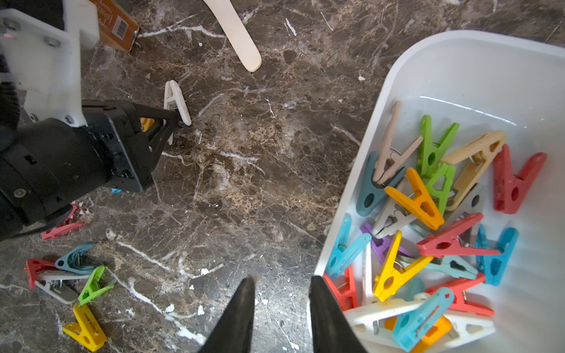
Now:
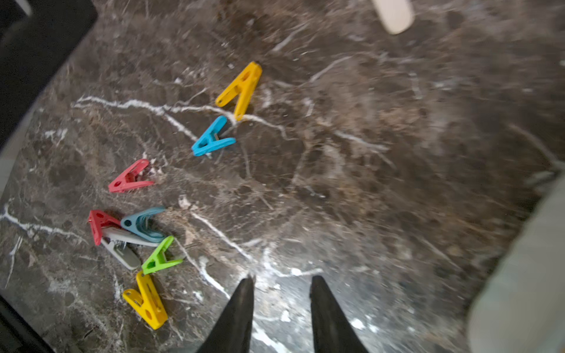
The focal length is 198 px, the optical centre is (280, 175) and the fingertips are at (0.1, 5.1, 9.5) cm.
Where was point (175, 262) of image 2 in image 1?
[106, 287]
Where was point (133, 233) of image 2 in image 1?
[66, 270]
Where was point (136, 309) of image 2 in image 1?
[76, 338]
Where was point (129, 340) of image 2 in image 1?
out of view
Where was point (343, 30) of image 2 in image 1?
[216, 73]
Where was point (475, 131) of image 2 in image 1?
[313, 135]
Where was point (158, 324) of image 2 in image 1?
[96, 346]
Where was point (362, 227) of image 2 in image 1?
[248, 223]
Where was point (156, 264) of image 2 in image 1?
[89, 293]
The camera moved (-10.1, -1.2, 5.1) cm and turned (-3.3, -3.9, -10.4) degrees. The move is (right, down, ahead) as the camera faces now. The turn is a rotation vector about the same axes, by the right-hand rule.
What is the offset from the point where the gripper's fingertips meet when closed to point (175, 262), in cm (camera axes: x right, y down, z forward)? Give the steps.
Match in image 1: (106, 287)
Lens distortion: small
Corrected for the turn = (106, 287) rotated by (3.3, 3.9, 10.4) degrees = (118, 238)
Shift in x = 118 - 175 = -57 px
Pixels from centre = 118 - 280 = -162 px
Depth = (focal length * move right - pixels from centre * move ahead) / shift = (198 * (-10.1) - (-162) * 5.1) / (-57) = (-1999.8 - (-826.2)) / (-57) = -1173.6 / (-57) = 20.6 cm
Right of the camera: about -11.0 cm
Down from the camera: about 8.4 cm
From the fingertips = (right, down, depth) - fingertips = (-11.0, 8.4, 20.6) - (0.1, 5.1, 9.5) = (-11.1, 3.3, 11.1) cm
Would the fingertips close on that exact spot? no
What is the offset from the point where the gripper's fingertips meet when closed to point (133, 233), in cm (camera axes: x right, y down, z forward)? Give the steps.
Match in image 1: (66, 270)
Lens distortion: small
Corrected for the turn = (66, 270) rotated by (3.3, 3.9, 10.4) degrees = (86, 215)
Shift in x = 86 - 133 = -47 px
Pixels from centre = 86 - 280 = -194 px
Depth = (focal length * move right - pixels from centre * move ahead) / shift = (198 * (-10.1) - (-194) * 5.1) / (-47) = (-1999.8 - (-989.4)) / (-47) = -1010.4 / (-47) = 21.5 cm
Right of the camera: about -16.1 cm
Down from the camera: about 5.8 cm
From the fingertips = (right, down, depth) - fingertips = (-16.1, 5.8, 21.5) - (0.1, 5.1, 9.5) = (-16.2, 0.7, 12.0) cm
Would the fingertips close on that exact spot? no
